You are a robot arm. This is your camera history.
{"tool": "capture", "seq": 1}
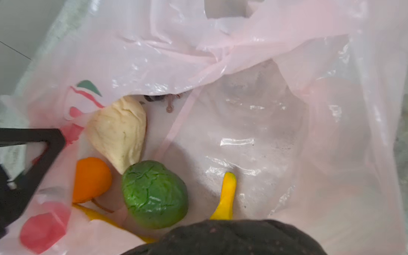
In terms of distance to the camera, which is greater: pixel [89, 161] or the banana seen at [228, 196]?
pixel [89, 161]
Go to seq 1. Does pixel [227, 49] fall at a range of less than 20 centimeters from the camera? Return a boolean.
true
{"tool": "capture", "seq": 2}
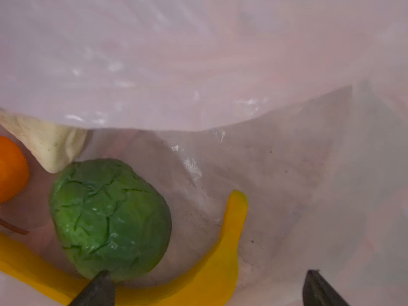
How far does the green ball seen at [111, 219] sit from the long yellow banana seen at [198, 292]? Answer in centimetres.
6.6 centimeters
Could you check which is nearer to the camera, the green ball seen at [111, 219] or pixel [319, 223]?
the green ball seen at [111, 219]
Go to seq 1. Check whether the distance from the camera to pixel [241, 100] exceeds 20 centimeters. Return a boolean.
true
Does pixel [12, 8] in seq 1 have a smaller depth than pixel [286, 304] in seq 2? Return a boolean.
false
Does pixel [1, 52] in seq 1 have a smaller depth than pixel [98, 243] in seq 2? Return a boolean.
false
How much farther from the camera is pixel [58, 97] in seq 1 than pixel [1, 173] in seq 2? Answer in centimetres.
5.4 centimeters
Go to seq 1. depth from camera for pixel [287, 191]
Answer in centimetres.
23.8 centimeters
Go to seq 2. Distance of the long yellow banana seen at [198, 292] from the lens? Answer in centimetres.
15.2 centimeters
